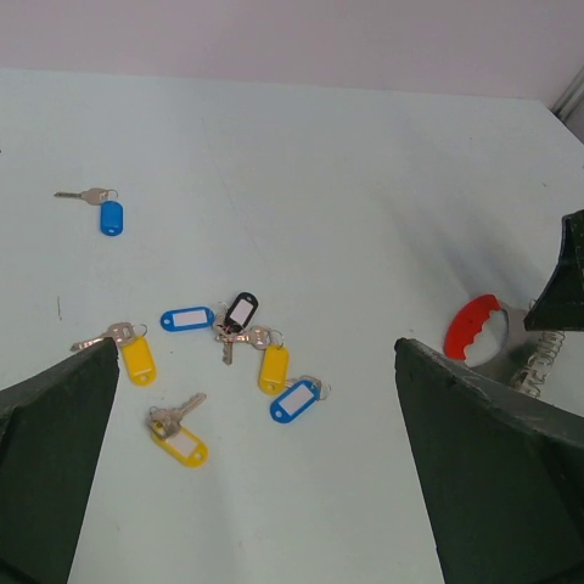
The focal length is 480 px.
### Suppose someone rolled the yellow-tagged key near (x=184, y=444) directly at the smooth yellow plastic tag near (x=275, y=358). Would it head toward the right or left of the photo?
Right

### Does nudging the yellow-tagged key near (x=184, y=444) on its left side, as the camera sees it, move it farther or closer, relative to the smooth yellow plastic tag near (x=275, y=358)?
Closer

